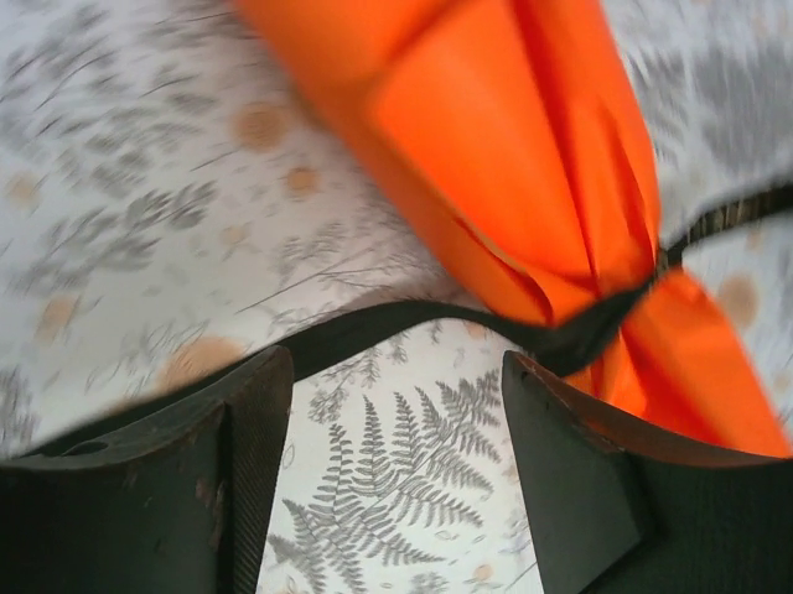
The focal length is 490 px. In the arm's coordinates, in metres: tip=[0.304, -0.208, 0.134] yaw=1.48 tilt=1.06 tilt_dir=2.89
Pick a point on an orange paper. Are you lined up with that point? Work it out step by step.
Orange paper: pixel (496, 136)
Spot straight below the gripper: (338, 369)
Gap right in the picture ≈ 0.059 m
Gap up in the picture ≈ 0.104 m
Picture right, in the arm's axes = (cos(yaw), sin(yaw)) = (cos(1.48), sin(1.48)) = (0.091, 0.996)
Picture up, in the arm's axes = (-sin(yaw), cos(yaw)) = (-0.996, 0.091)
Move = gap right * picture right + gap up * picture up = 0.059 * (0.091, 0.996) + 0.104 * (-0.996, 0.091) = (-0.098, 0.068) m
Goal = tip + move = (0.304, -0.208) + (-0.098, 0.068) = (0.206, -0.140) m
Distance to move = sqrt((-0.098)^2 + 0.068^2) = 0.119 m
Lined up (within 0.02 m)? 0.119 >= 0.02, so no
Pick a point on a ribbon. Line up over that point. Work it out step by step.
Ribbon: pixel (372, 324)
Spot straight below the gripper: (338, 369)
Gap right in the picture ≈ 0.019 m
Gap up in the picture ≈ 0.025 m
Picture right, in the arm's axes = (cos(yaw), sin(yaw)) = (cos(1.48), sin(1.48)) = (0.091, 0.996)
Picture up, in the arm's axes = (-sin(yaw), cos(yaw)) = (-0.996, 0.091)
Move = gap right * picture right + gap up * picture up = 0.019 * (0.091, 0.996) + 0.025 * (-0.996, 0.091) = (-0.023, 0.021) m
Goal = tip + move = (0.304, -0.208) + (-0.023, 0.021) = (0.281, -0.187) m
Distance to move = sqrt((-0.023)^2 + 0.021^2) = 0.031 m
Lined up before moving (within 0.02 m)? 0.031 >= 0.02, so no
